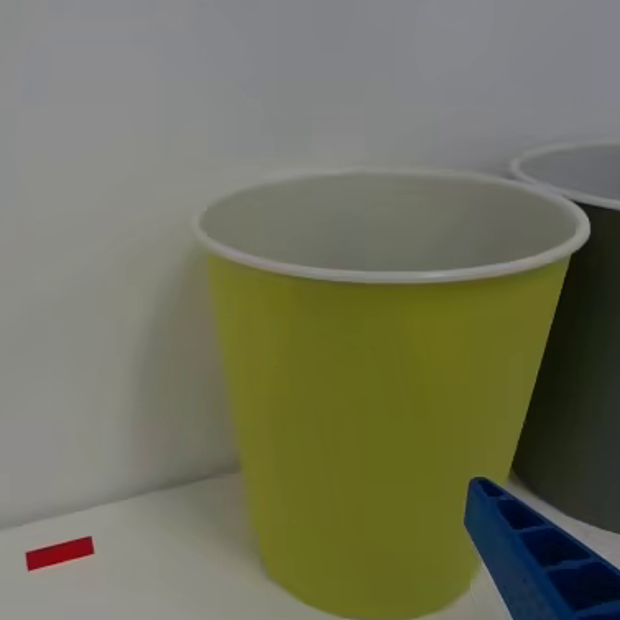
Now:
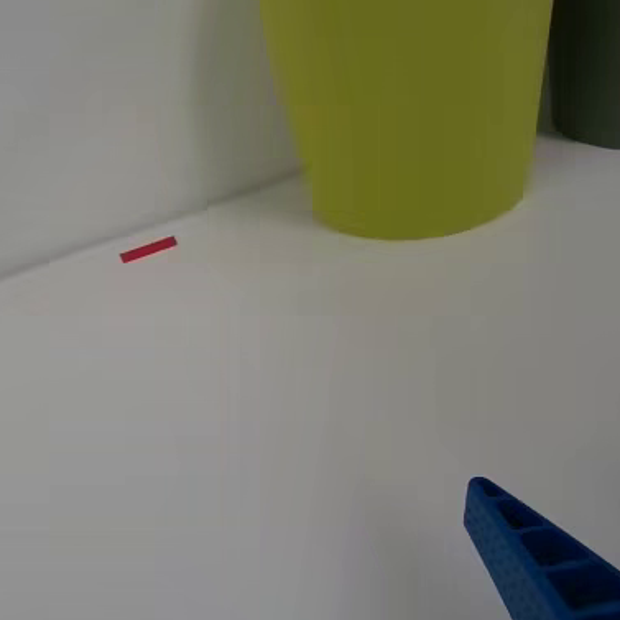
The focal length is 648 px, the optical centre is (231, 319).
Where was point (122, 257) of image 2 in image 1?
[28, 557]
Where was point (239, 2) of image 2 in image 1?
[201, 306]
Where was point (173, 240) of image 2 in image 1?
[89, 544]
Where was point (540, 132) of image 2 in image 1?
hidden
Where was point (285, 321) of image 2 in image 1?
out of view
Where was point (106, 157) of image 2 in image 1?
[29, 440]
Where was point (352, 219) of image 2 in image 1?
[290, 580]
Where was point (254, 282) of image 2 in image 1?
out of view
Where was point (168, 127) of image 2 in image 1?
[105, 416]
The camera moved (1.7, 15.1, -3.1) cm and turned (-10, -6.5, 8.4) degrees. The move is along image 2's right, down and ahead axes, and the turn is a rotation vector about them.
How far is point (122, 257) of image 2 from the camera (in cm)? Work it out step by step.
Same point in image 1: (28, 557)
Lens distortion: small
Without the rotation = (28, 557) rotated by (10, 6.5, -8.4) degrees = (140, 451)
Disparity in y = 451 − 257 = 194 px
Pixels from centre = 451 − 319 = 132 px
Depth = (focal length × move down − pixels from centre × move ahead) / disparity = (648 × 15.1 − 132 × (-3.1)) / 194 = (9784.8 − (-409.2)) / 194 = 10194 / 194 = 52.5 cm
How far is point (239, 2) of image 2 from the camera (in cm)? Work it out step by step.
Same point in image 1: (201, 306)
Lens distortion: small
Without the rotation = (201, 306) rotated by (10, 6.5, -8.4) degrees = (265, 191)
Disparity in y = 191 − 2 = 189 px
Pixels from centre = 191 − 319 = -128 px
Depth = (focal length × move down − pixels from centre × move ahead) / disparity = (648 × 15.1 − (-128) × (-3.1)) / 189 = (9784.8 − 396.8) / 189 = 9388 / 189 = 49.7 cm
